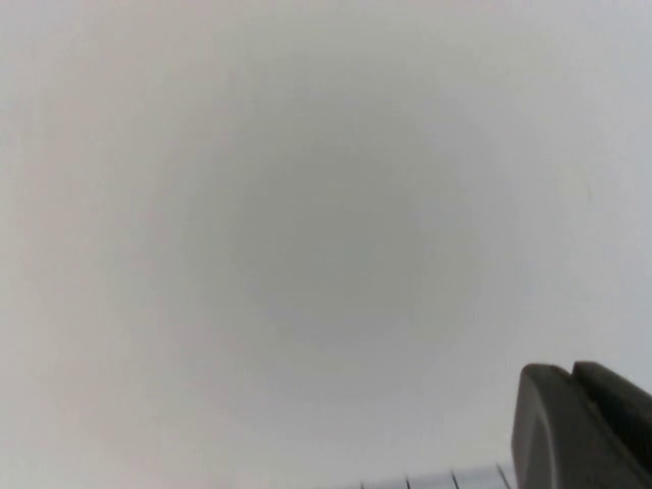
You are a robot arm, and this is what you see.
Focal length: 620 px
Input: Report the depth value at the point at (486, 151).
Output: Approx. 49.0 cm
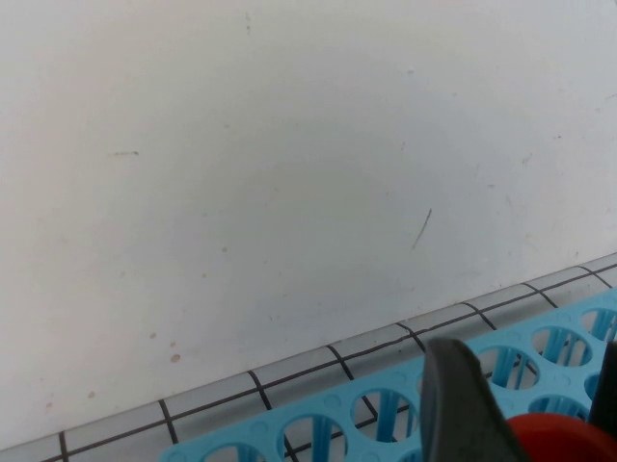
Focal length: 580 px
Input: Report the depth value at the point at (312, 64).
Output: Approx. 24.1 cm
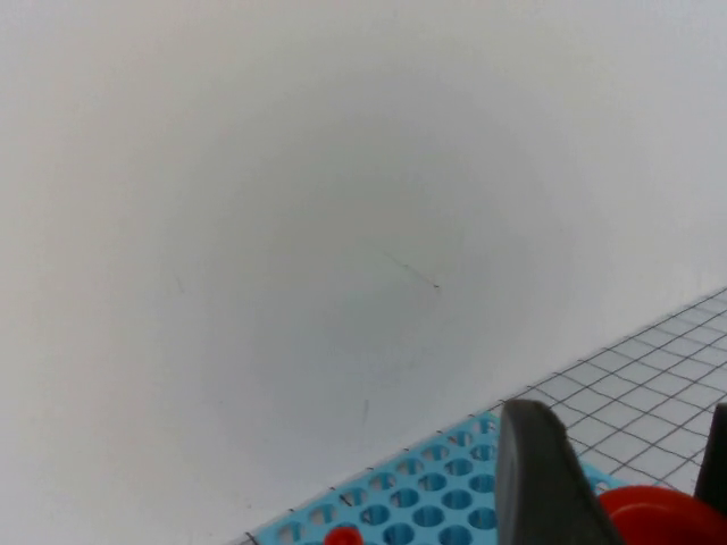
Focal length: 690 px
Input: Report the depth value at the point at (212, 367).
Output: Approx. 59.5 cm
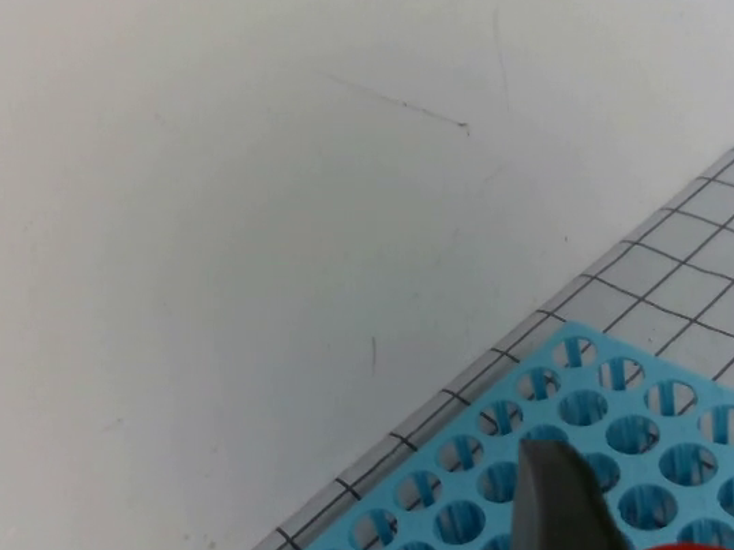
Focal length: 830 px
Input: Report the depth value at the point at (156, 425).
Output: Approx. 42.8 cm
